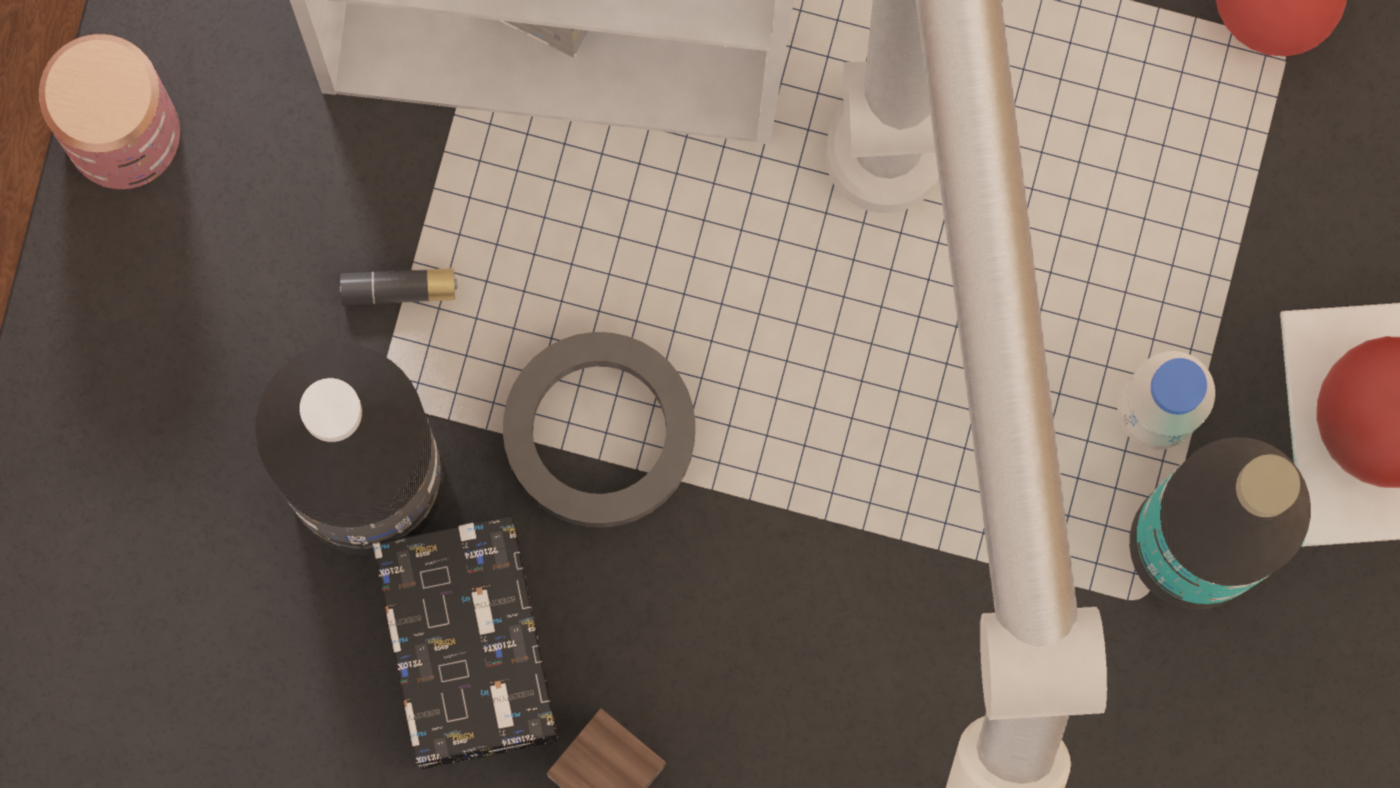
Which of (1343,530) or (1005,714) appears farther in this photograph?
(1343,530)

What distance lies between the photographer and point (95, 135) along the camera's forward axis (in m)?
2.445

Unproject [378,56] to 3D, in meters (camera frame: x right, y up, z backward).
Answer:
(-0.185, 0.194, -2.568)

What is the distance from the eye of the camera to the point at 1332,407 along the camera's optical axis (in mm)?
2432

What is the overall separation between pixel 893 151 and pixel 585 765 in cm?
38.1

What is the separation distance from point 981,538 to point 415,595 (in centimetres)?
32.8

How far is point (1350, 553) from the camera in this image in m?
2.548

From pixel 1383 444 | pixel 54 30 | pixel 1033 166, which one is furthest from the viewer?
pixel 54 30

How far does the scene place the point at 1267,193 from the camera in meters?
2.575

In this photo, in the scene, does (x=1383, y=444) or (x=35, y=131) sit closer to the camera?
(x=1383, y=444)

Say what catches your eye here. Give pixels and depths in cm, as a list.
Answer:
- bottle (1220,523): 231.9 cm
- block (606,758): 248.0 cm

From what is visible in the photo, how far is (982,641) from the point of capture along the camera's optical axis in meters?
2.234

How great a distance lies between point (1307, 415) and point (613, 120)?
43.0cm

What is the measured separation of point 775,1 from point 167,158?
16.70 inches

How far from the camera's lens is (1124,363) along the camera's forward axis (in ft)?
8.397

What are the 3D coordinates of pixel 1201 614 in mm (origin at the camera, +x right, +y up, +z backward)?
(285, -125, -2542)

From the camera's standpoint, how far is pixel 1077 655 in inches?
86.57

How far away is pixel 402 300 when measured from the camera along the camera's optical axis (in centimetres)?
254.5
